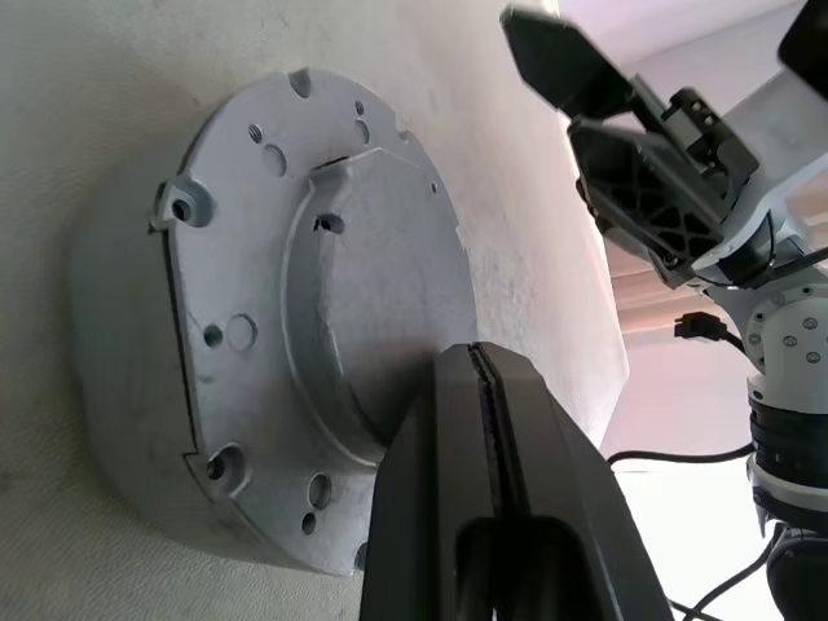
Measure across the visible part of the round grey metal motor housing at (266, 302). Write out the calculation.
Real span ≈ 10.0 cm
Opposite edges: (151, 519), (376, 97)
Span in the image = sqrt((376 - 151)^2 + (519 - 97)^2) = 478 px
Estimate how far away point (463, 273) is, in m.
0.134
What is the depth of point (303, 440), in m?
0.085
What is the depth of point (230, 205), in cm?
7.9
